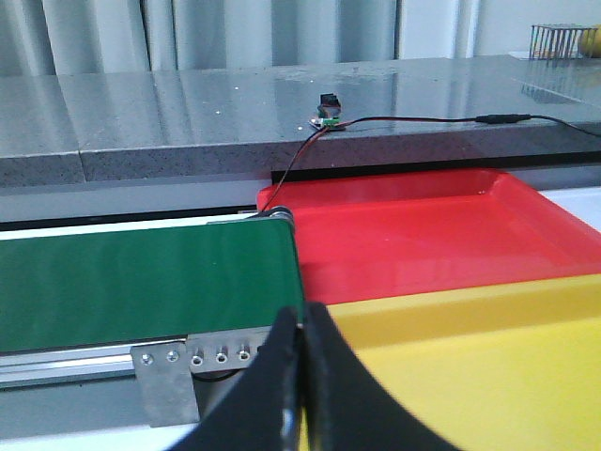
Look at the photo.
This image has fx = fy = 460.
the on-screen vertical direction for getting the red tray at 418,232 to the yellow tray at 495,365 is down
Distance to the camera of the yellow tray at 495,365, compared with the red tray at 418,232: closer.
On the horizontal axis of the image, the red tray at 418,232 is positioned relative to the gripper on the right.
